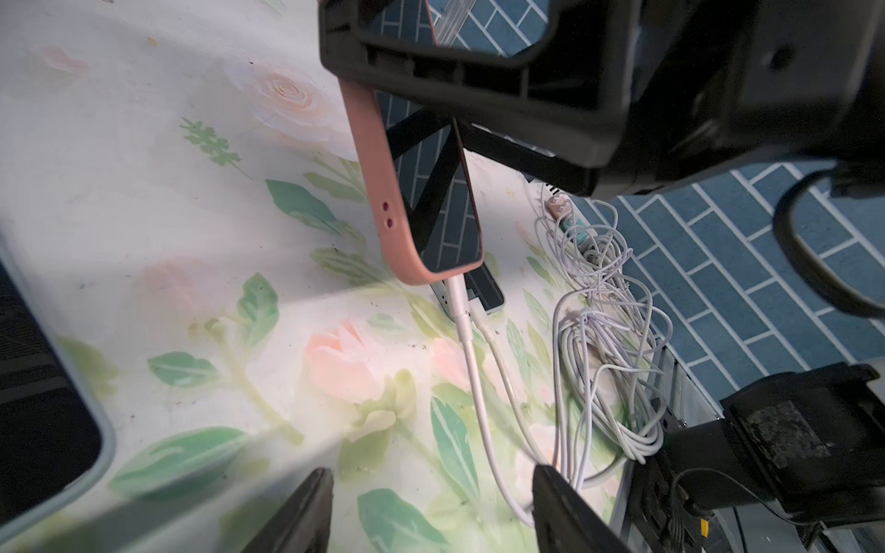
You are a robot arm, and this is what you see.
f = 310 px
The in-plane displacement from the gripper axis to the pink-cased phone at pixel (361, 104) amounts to 0.020 meters to the left and 0.094 meters up.
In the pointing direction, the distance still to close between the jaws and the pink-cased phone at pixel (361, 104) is 0.036 meters.
